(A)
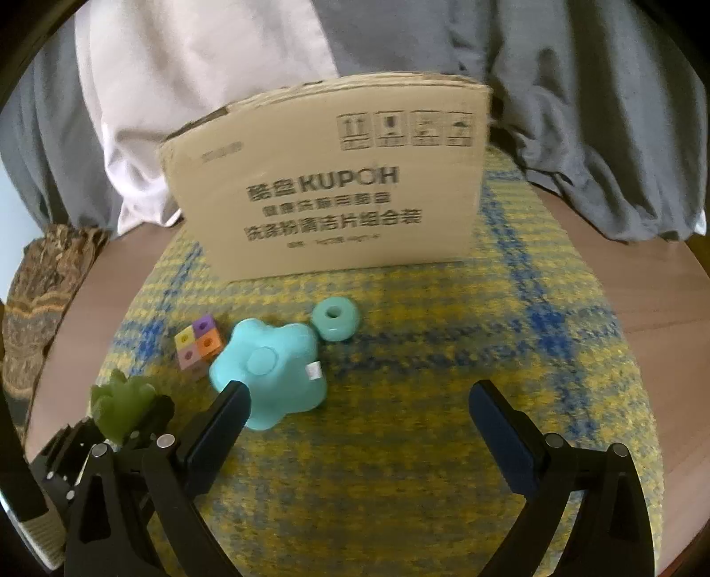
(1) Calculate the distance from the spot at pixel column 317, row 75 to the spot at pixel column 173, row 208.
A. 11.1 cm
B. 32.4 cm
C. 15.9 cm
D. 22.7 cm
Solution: B
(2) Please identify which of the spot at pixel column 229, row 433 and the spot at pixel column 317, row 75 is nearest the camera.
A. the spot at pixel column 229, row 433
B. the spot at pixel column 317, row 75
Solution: A
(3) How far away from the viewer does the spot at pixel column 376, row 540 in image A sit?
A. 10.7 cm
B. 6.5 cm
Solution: A
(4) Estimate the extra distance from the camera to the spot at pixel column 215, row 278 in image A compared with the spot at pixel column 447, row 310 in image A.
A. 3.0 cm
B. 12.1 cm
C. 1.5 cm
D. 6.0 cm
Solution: D
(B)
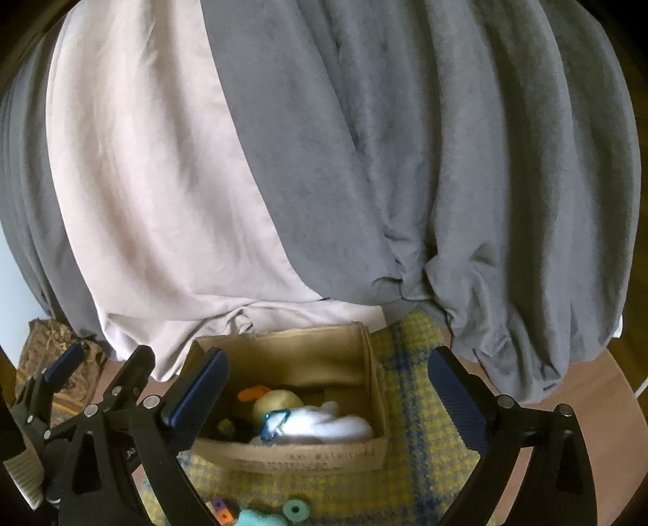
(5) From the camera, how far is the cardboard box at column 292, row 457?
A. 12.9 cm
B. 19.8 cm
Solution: B
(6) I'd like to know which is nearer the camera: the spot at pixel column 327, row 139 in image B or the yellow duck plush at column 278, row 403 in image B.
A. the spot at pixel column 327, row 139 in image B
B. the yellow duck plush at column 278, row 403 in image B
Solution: A
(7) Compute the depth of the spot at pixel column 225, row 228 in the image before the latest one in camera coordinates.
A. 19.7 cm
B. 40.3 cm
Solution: A
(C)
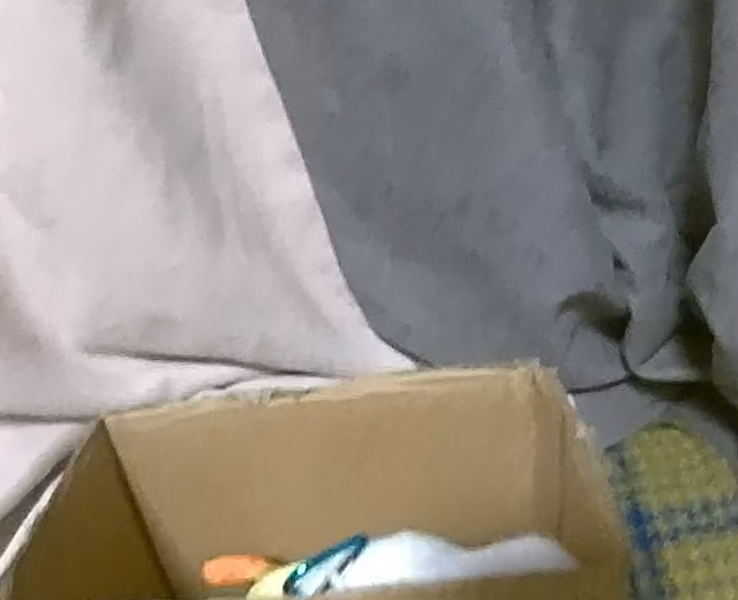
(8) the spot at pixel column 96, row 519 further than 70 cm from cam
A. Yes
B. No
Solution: B
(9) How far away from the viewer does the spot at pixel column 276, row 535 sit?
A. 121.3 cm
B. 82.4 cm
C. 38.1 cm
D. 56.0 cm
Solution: C
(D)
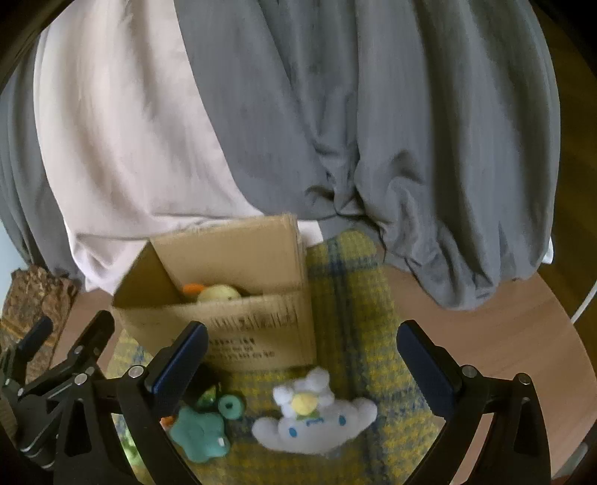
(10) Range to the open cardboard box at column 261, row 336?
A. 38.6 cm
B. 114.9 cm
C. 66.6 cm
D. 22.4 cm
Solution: D
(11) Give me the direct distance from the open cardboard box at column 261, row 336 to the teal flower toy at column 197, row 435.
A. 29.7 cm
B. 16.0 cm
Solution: B
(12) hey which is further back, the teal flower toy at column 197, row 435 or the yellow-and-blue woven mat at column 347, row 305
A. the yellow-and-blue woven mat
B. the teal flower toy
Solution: A
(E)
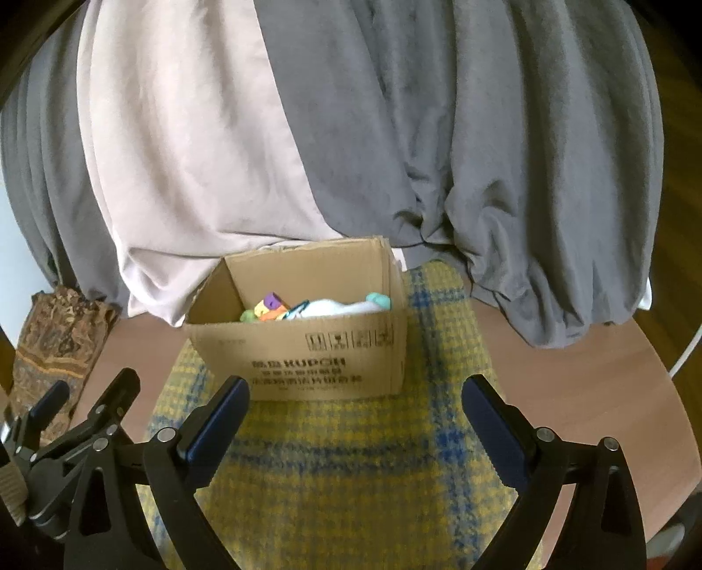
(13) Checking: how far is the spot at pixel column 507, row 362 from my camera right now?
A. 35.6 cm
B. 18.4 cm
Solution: A
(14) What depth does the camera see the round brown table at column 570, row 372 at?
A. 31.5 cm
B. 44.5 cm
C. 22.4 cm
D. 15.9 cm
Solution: A
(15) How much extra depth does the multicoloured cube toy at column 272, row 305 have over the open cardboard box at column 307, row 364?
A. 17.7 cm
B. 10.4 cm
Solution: B
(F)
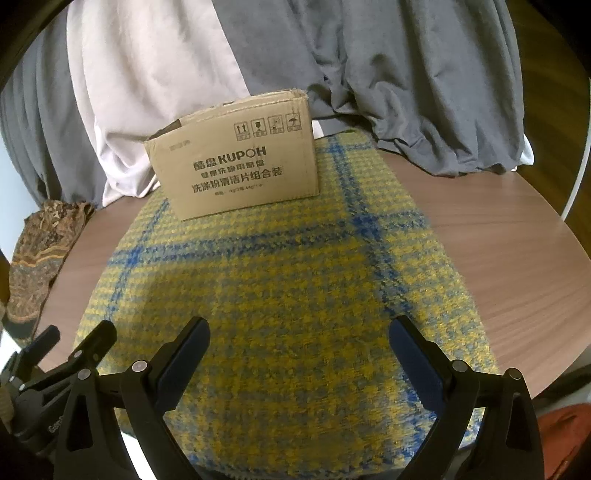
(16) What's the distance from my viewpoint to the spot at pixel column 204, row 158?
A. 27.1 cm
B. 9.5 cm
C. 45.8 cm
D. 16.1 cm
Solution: A
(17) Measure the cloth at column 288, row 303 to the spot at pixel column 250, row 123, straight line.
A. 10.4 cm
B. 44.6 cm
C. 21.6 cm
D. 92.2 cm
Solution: C
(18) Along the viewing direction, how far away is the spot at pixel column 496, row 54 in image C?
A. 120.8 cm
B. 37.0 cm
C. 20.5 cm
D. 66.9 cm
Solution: B
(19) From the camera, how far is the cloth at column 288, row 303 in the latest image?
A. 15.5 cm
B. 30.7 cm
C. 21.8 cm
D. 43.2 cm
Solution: C
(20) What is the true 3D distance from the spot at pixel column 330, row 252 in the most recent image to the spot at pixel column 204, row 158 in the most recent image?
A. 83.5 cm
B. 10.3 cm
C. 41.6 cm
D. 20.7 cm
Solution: D
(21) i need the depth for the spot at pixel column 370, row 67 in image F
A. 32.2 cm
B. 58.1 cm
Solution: A
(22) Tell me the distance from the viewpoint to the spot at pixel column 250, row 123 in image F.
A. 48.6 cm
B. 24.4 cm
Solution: B
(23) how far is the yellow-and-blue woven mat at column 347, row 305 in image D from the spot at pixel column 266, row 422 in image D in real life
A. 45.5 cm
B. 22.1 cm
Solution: B
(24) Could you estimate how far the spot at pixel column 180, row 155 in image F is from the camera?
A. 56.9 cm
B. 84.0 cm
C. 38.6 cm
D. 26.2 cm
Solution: D
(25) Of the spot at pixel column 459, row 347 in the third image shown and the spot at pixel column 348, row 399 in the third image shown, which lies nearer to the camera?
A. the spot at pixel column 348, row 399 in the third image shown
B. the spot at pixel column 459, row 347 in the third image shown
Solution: A
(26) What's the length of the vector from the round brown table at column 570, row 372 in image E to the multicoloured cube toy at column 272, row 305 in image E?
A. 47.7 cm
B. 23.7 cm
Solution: A
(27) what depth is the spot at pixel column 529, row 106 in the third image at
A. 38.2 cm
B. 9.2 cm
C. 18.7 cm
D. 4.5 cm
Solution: A
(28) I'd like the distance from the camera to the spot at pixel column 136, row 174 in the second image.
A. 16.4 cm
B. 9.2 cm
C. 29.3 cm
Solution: C
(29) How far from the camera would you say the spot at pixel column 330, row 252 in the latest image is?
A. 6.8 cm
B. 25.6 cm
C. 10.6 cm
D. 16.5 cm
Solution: B
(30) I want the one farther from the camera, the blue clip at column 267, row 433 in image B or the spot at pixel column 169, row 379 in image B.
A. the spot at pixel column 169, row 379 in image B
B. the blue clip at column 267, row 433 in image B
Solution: A
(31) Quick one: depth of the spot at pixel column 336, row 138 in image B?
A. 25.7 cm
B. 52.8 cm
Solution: A
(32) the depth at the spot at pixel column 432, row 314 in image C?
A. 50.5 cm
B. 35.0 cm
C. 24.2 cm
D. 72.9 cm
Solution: A
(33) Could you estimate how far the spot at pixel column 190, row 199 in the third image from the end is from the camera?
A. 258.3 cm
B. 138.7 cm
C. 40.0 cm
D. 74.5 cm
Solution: C
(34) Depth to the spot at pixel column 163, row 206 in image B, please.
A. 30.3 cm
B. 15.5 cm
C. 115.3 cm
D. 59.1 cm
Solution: A
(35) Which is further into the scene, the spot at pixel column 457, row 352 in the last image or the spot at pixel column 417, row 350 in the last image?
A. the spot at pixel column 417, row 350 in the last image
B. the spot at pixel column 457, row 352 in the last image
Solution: B
